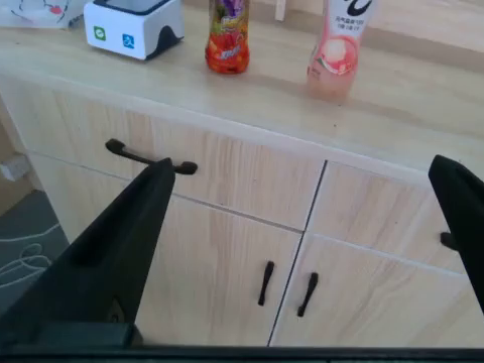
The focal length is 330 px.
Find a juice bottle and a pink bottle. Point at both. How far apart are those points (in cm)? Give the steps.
Juice bottle: pixel (228, 36), depth ≈ 43.5 cm
Pink bottle: pixel (339, 45), depth ≈ 39.9 cm
Offset across the image ≈ 14.2 cm
Depth offset = 43.5 − 39.9 = 3.6 cm
Total distance = √(offset across the image² + depth offset²) = √(14.2² + 3.6²) = 14.6 cm
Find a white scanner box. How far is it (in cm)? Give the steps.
Position in the image: (132, 24)
Opposite edges: (85, 30), (184, 30)
Apparent size = 184 − 85 = 99 px
True size ≈ 13.8 cm
Distance = focal length × true size / apparent size = 330 × 13.8 / 99 = 46.0 cm
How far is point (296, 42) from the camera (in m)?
0.606
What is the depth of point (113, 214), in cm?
9.0
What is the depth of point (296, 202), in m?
0.437
